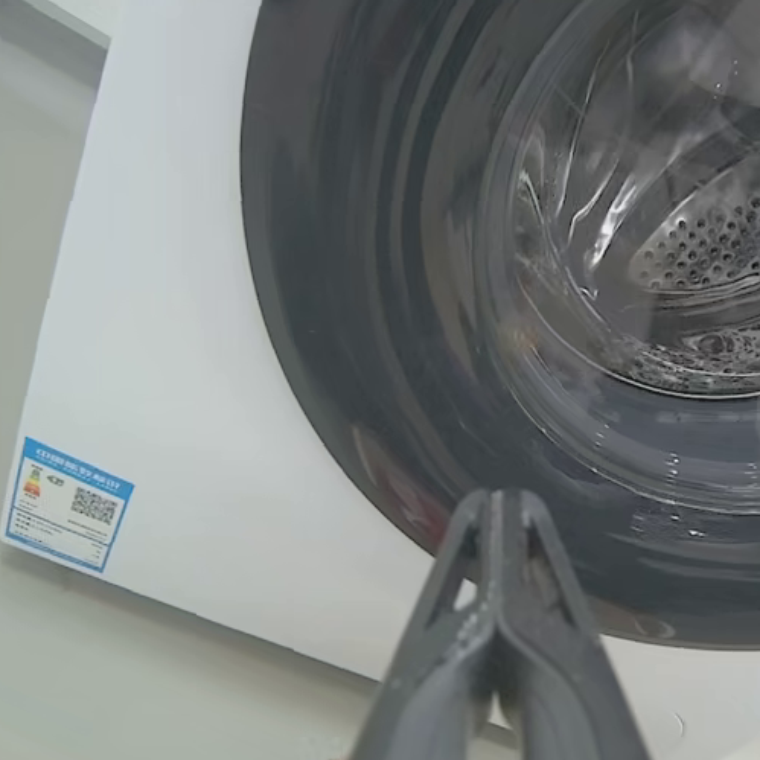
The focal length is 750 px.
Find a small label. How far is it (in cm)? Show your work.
Position in the image: (66, 507)
Endpoints: (16, 486), (119, 527)
Size in pixels = sqrt((119 - 16)^2 + (527 - 486)^2) = 111 px
True size: about 6.5 cm
Depth = focal length * true size / size in pixels = 750 * 6.5 / 111 = 43.9 cm
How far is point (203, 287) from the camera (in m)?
0.349
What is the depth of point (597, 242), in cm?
37.8
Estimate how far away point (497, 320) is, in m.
0.372
